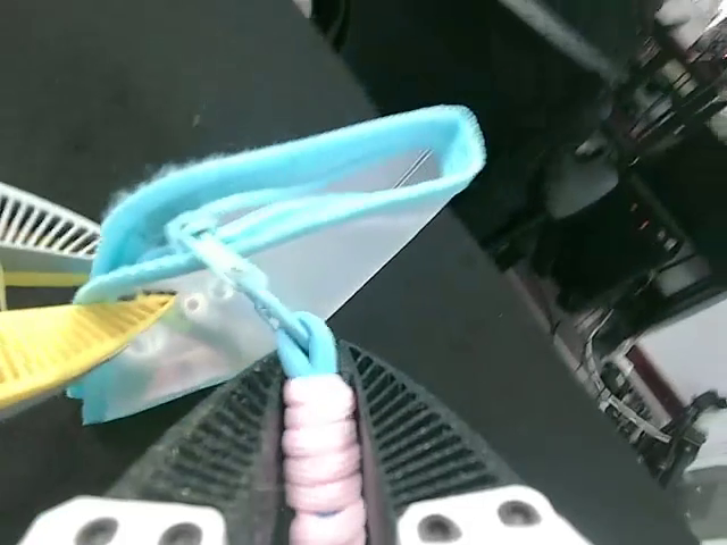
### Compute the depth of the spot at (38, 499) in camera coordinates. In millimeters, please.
242 mm

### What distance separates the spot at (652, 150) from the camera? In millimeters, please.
1062 mm

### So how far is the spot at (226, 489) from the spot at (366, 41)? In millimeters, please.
726 mm

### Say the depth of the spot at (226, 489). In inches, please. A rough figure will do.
3 in

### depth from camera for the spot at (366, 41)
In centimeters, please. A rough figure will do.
71 cm

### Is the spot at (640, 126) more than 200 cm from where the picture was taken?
no

